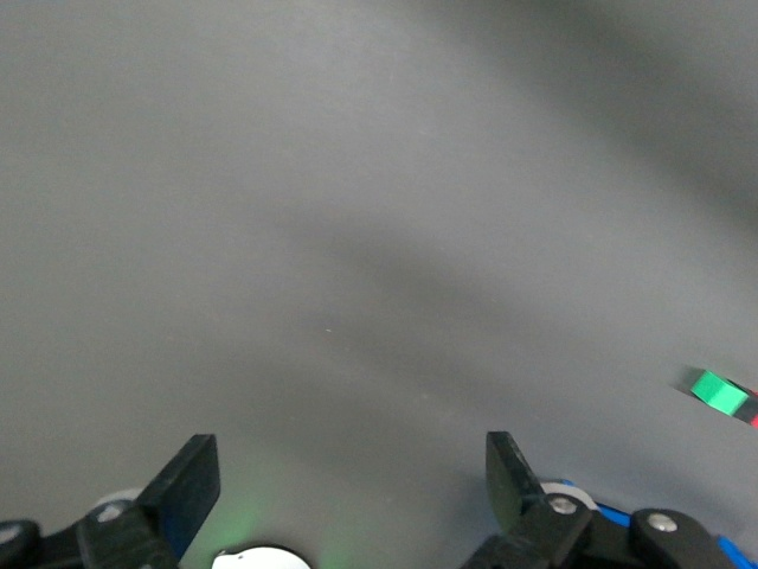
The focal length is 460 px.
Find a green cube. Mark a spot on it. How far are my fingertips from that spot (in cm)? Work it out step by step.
Where the fingertips would meet: at (353, 463), depth ≈ 16.4 cm
Green cube: at (717, 391), depth ≈ 58.8 cm
Ahead = object depth - fingertip depth = 58.8 - 16.4 = 42.4 cm
Right of the fingertips ≈ 44.3 cm
Down from the fingertips ≈ 7.0 cm
Total distance = √(ahead² + right² + down²) = √(42.4² + 44.3² + 7.0²) = 61.7 cm
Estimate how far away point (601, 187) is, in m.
0.527
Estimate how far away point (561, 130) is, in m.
0.508
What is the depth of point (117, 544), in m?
0.095
